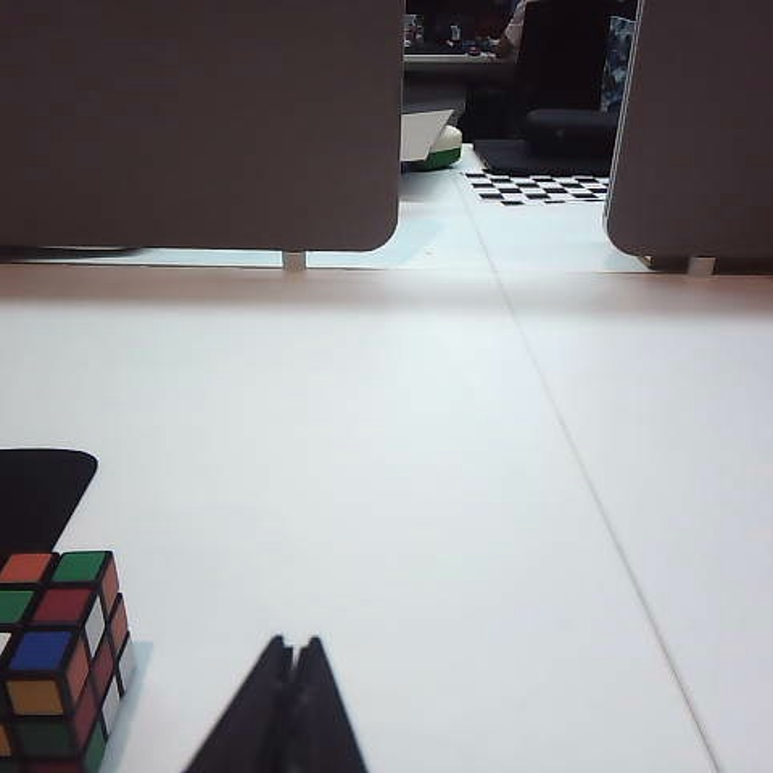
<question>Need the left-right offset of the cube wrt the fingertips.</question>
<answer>10.1 centimetres to the left</answer>
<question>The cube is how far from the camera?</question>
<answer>roughly 22.0 centimetres</answer>
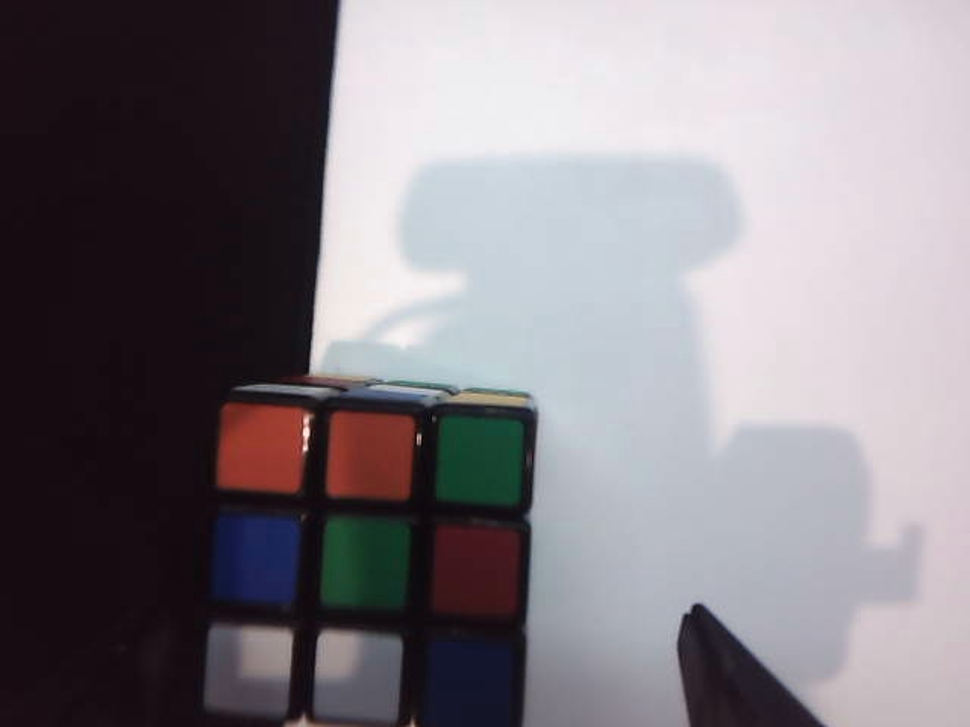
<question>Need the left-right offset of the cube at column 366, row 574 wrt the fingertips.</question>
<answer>1.3 centimetres to the left</answer>
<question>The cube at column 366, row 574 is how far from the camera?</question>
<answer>roughly 11.8 centimetres</answer>
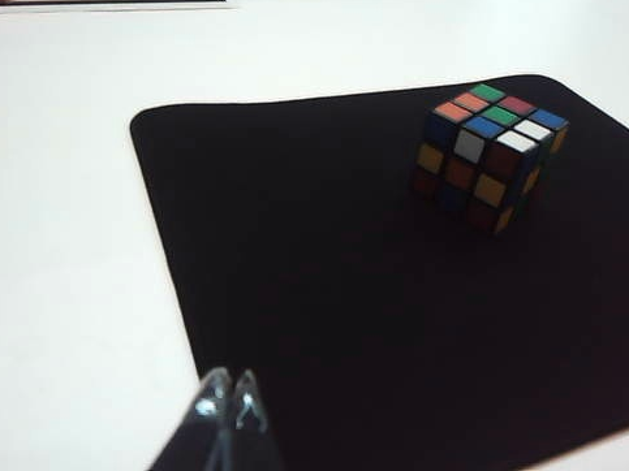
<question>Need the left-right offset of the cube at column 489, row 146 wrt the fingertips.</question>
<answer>11.1 centimetres to the right</answer>
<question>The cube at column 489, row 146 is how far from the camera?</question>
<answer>roughly 30.8 centimetres</answer>
